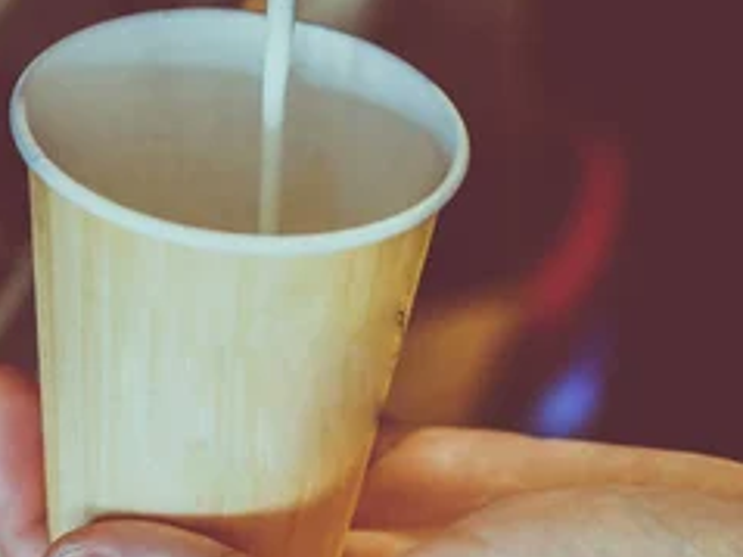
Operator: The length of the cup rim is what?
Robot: 75 millimeters
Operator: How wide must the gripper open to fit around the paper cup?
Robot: 89 millimeters
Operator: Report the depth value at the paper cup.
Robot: 508 millimeters
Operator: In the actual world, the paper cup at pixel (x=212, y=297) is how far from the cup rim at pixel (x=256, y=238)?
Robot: 16 millimeters
